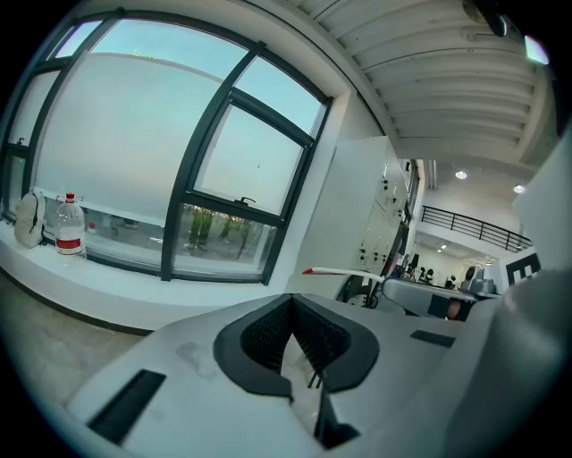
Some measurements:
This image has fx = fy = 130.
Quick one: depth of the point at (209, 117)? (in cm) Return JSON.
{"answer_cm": 69.2}

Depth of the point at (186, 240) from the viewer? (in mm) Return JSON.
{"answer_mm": 930}

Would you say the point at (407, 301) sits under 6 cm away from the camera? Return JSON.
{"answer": false}

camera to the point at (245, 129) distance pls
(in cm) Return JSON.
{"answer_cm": 93.7}

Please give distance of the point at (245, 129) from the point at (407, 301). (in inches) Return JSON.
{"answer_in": 51.8}

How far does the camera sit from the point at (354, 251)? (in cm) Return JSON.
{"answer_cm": 73.4}

